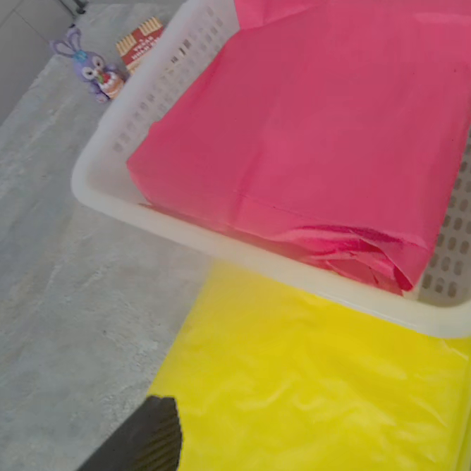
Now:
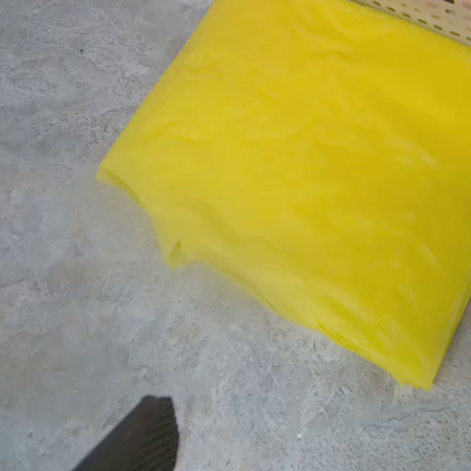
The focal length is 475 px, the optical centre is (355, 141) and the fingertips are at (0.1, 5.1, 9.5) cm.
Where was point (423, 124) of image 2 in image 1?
[376, 381]
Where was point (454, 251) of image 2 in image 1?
out of view
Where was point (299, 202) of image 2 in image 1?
[281, 469]
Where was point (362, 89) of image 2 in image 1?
[325, 352]
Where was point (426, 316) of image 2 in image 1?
out of view
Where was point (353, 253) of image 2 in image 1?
out of view
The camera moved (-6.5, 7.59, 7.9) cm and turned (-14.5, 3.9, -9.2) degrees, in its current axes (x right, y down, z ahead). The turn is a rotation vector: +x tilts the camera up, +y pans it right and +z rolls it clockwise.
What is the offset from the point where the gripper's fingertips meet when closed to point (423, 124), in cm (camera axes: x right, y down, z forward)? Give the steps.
Same point in image 1: (376, 381)
Lens distortion: small, but non-square pixels can throw off triangulation
Estimated depth ≈ 27.1 cm
Right of the camera = (x − centre x) × depth ÷ focal length = (423 − 355) × 27.1 ÷ 475 = 3.9 cm
Down from the camera = (y − centre y) × depth ÷ focal length = (124 − 141) × 27.1 ÷ 475 = -1.0 cm
Offset = (right, down, depth) − fingertips = (3.9, -1.0, 27.1) − (0.1, 5.1, 9.5) = (3.8, -6.1, 17.6) cm
Between the fingers? no
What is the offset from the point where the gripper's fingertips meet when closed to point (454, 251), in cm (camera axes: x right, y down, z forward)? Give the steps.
Same point in image 1: out of view, so can't triangulate
Estimated depth ≈ 24.6 cm
Right of the camera ≈ 5.1 cm
Down from the camera ≈ 5.3 cm
Offset = (right, down, depth) − fingertips = (5.1, 5.3, 24.6) − (0.1, 5.1, 9.5) = (5.0, 0.2, 15.1) cm
Between the fingers? no
